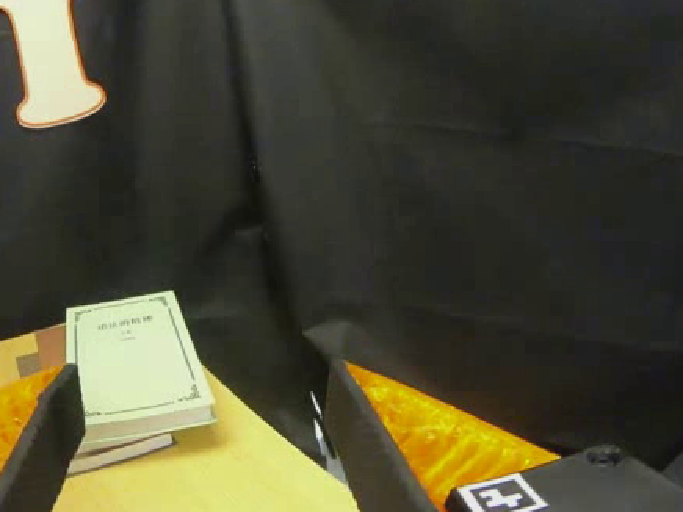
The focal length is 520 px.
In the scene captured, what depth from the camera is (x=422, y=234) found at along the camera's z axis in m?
0.882

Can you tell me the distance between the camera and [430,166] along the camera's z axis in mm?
817

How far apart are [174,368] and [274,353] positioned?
0.604 meters

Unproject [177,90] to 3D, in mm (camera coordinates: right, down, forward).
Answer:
(-291, -341, 822)

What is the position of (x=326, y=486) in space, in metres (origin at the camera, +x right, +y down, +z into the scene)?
(0.003, 0.327, 0.569)

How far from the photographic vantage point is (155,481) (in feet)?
1.830

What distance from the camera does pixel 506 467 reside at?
0.106 metres

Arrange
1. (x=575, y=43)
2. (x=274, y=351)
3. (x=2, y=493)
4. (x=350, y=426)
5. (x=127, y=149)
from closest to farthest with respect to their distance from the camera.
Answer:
(x=2, y=493)
(x=350, y=426)
(x=575, y=43)
(x=127, y=149)
(x=274, y=351)

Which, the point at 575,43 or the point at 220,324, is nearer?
the point at 575,43

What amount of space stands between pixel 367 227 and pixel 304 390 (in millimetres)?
555

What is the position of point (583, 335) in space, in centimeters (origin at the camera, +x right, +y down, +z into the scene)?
(44.3, 17.8, 82.2)

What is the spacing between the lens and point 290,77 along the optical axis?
81.7 centimetres

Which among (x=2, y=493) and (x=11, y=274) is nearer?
(x=2, y=493)

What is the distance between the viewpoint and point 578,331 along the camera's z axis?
32.38 inches

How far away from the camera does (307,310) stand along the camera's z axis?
3.415ft

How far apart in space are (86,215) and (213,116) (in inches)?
12.55

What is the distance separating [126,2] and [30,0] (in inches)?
7.16

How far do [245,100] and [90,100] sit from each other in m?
0.283

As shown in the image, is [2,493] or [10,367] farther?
[10,367]

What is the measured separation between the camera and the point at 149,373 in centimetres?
55.8

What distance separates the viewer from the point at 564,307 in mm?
817

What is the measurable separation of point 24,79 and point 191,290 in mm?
596

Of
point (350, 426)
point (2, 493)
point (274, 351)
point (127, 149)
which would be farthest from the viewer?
point (274, 351)
